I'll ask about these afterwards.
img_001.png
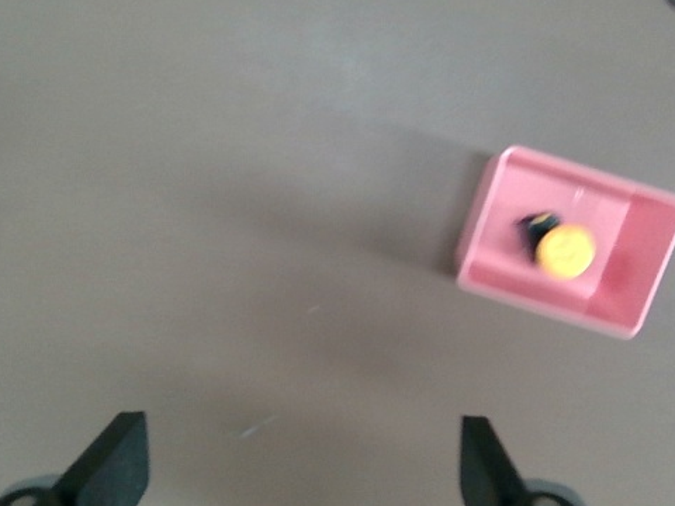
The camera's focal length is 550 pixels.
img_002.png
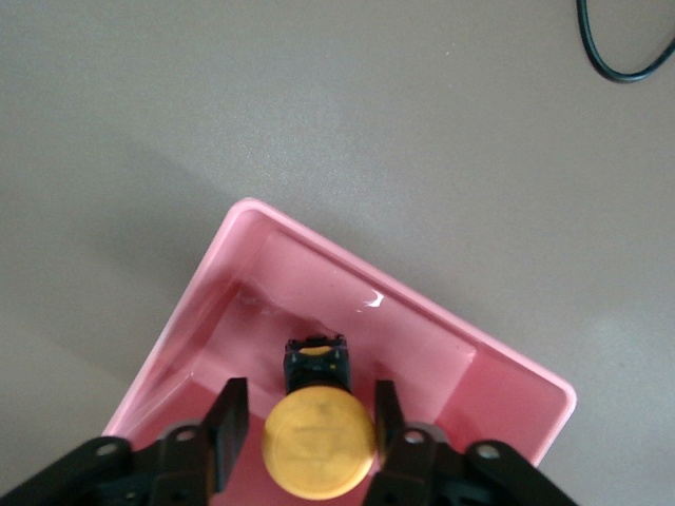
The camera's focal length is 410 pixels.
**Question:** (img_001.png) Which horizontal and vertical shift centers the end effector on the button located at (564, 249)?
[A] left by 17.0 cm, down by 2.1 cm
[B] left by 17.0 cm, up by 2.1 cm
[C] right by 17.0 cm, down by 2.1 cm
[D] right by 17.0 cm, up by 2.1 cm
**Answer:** [D]

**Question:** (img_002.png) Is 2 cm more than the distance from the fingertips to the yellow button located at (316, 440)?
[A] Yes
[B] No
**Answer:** [B]

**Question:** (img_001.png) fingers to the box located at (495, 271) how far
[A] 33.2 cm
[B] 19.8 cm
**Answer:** [A]

